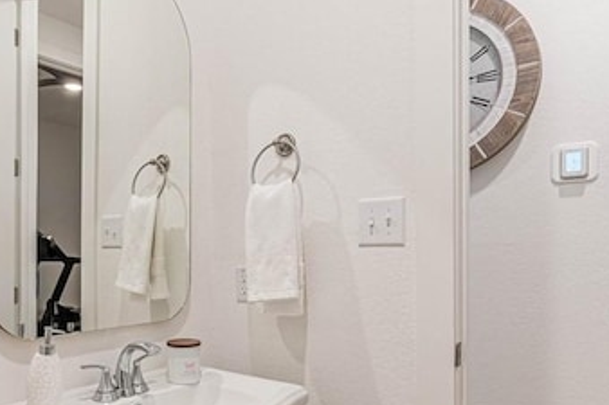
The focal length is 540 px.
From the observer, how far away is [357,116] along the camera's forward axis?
1.46 m

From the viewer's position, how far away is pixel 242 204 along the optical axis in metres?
1.62

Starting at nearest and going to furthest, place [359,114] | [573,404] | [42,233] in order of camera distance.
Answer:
[42,233] → [359,114] → [573,404]

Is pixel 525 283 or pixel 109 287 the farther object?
pixel 525 283

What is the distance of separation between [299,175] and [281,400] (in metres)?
0.62

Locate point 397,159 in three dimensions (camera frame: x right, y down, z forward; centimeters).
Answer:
(22, -10, 139)

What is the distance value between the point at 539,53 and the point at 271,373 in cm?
162

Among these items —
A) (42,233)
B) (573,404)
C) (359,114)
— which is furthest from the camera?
(573,404)

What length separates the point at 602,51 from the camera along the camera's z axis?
2.15m

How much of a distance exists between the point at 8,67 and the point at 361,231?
3.04 ft

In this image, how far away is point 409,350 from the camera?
1.33 metres

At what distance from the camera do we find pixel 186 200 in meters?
1.60

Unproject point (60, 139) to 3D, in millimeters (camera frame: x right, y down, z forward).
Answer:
(-602, -155, 1272)

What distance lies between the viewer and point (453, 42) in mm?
1348

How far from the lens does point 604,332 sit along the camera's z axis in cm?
204

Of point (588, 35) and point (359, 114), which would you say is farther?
point (588, 35)

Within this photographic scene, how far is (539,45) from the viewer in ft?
7.49

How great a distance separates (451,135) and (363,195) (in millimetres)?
252

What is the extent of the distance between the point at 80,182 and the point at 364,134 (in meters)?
0.74

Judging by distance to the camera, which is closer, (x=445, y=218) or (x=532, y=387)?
(x=445, y=218)

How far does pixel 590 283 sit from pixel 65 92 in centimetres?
188

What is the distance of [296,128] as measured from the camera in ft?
5.08

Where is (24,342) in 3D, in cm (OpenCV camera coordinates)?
(-65, 32, 113)
